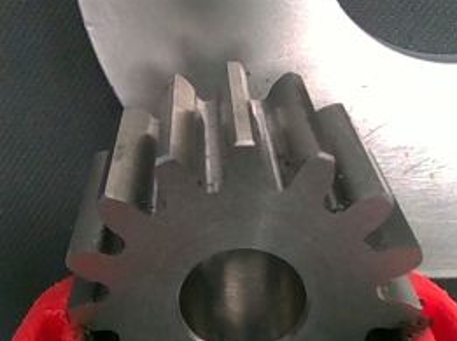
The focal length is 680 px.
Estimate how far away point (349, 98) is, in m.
0.124
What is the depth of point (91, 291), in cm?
8.0
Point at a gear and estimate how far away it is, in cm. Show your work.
Location: (244, 245)
Opposite edges: (94, 330), (379, 173)
Size in the image = sqrt((379 - 94)^2 + (330 - 173)^2) = 325 px
Real size ≈ 3.8 cm
Depth = focal length * real size / size in the image = 680 * 3.8 / 325 = 8.0 cm
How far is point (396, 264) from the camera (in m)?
0.075
